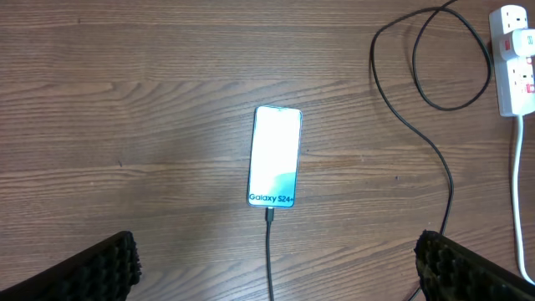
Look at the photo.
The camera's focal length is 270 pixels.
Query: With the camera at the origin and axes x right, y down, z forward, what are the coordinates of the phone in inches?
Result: (0.6, -1.9, 17.1)
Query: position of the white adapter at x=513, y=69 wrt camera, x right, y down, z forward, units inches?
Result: (18.1, -6.0, 19.9)
